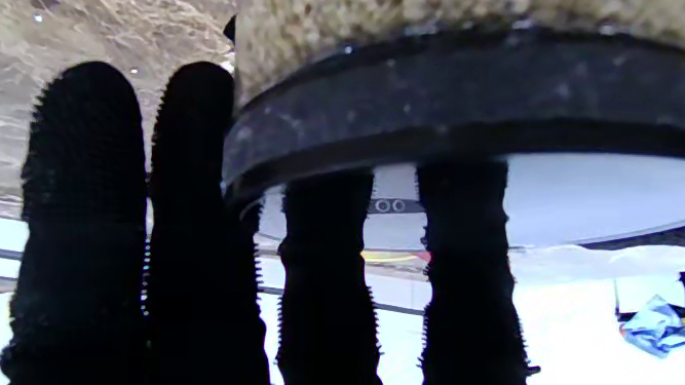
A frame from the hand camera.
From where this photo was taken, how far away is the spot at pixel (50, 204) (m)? Measured from the camera, the spot at pixel (50, 204) is 0.082 m away.
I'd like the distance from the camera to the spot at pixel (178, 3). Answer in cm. The range from the camera to the spot at pixel (178, 3) is 19.2 cm.
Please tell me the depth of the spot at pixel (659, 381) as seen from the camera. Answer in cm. Along the camera's viewing axis, the spot at pixel (659, 381) is 197.3 cm out.
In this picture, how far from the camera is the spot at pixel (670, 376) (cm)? The spot at pixel (670, 376) lies at roughly 197.0 cm from the camera.
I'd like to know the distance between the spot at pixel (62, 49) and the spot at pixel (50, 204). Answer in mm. From the spot at pixel (62, 49) to the spot at pixel (50, 204) it is 165 mm.
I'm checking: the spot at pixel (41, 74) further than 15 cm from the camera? Yes
